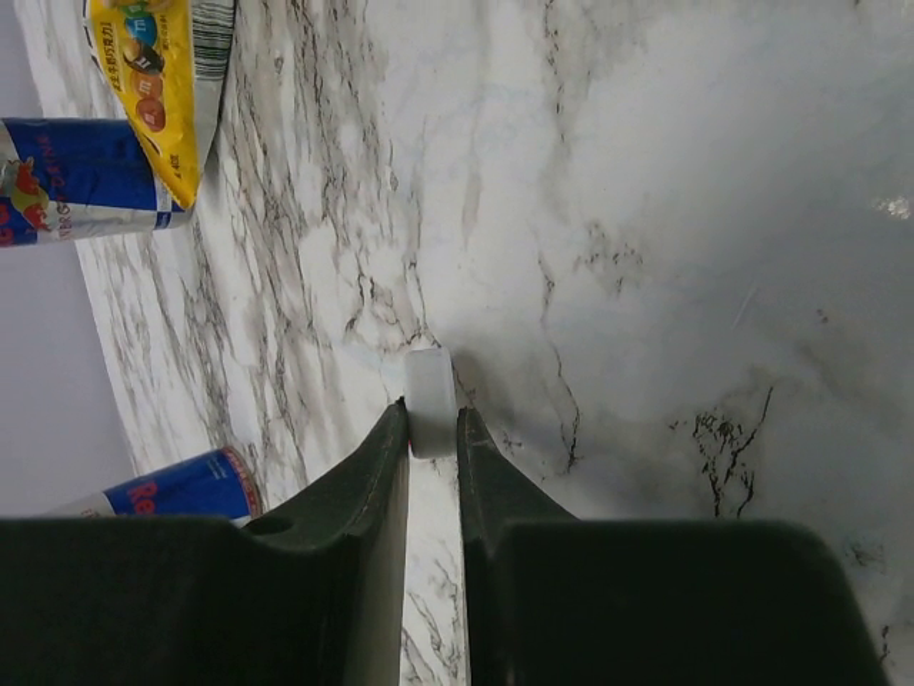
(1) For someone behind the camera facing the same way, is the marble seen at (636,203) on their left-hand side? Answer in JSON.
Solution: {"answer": "no"}
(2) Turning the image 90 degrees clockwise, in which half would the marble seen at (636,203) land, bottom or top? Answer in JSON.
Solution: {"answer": "bottom"}
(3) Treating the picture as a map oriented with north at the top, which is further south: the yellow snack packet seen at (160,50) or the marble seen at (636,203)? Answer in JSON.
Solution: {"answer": "the marble"}
